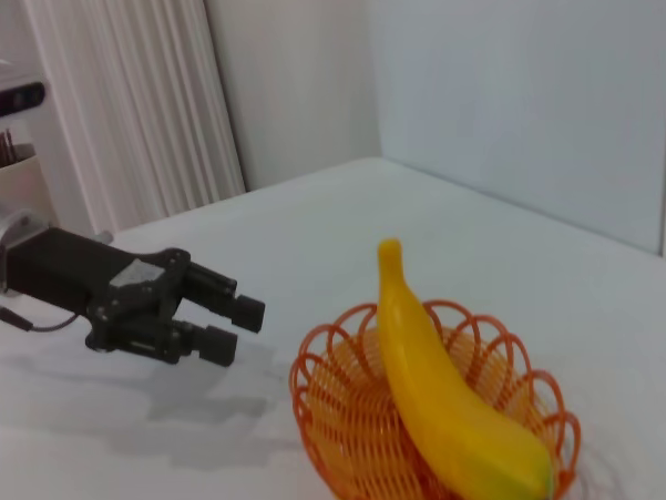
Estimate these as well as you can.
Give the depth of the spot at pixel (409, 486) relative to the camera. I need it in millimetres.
Around 322 mm.
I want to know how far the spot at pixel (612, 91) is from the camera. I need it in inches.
Around 19.5 in.
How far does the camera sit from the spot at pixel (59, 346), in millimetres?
Around 518 mm.
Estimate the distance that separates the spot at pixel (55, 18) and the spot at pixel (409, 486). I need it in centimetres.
Around 143.0 cm.
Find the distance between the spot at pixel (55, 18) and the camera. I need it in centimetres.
Around 145.3 cm.
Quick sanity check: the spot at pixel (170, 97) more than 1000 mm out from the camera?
Yes.
